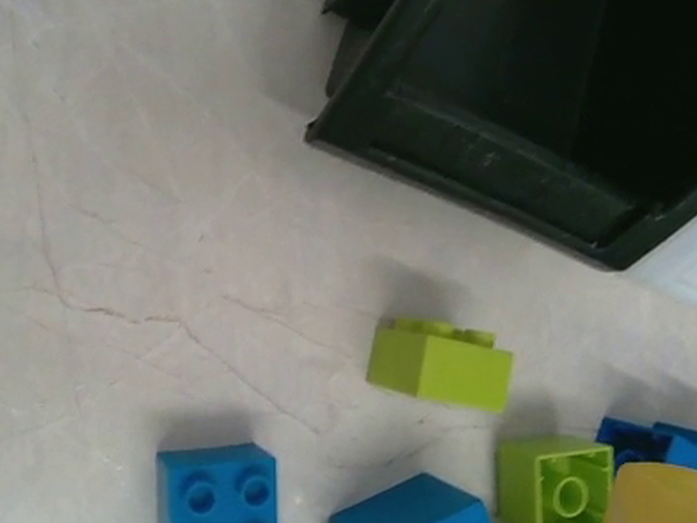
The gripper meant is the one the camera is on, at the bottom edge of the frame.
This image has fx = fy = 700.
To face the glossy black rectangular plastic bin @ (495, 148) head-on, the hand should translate 7 centimetres to the right and 1 centimetre up.
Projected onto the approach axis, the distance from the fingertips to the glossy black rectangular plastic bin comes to 13 centimetres.
